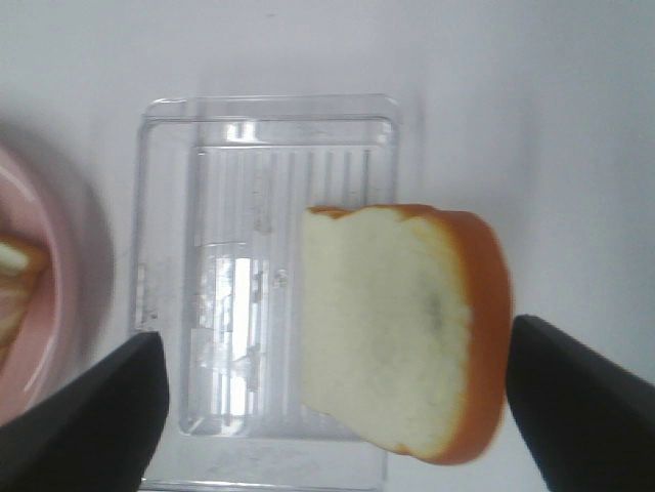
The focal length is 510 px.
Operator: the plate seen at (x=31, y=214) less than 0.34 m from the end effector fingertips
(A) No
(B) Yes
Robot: (B) Yes
